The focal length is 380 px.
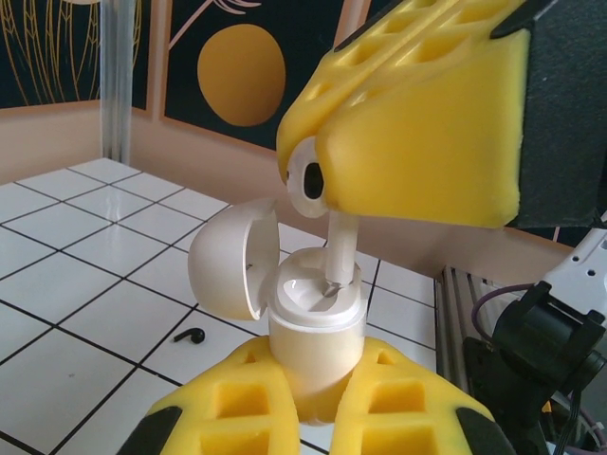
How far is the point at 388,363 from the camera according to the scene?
78 mm

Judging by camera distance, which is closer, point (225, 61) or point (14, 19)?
point (14, 19)

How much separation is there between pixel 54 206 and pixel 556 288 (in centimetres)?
66.6

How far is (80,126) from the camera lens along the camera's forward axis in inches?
28.28

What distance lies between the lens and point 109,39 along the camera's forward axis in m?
0.703

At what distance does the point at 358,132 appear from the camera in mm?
65

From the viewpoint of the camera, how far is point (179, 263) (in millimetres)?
522

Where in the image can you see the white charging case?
(318, 327)

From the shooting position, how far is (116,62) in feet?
2.373

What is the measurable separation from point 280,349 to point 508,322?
0.369 meters

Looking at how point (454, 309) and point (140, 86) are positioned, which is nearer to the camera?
point (454, 309)

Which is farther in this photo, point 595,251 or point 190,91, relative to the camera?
point 190,91

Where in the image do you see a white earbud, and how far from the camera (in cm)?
(308, 180), 7.1 cm

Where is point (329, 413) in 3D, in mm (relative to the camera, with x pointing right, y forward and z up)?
(6, 77, -38)

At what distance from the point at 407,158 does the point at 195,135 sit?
0.755 m

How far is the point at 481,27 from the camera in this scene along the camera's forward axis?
65 millimetres

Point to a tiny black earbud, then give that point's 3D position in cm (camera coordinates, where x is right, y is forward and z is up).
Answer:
(192, 335), at (-11.8, 40.4, -11.4)

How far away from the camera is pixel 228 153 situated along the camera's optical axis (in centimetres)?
75.6

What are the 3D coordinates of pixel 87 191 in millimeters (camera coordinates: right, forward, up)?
(-365, 634, 64)

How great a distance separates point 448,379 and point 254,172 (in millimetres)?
505
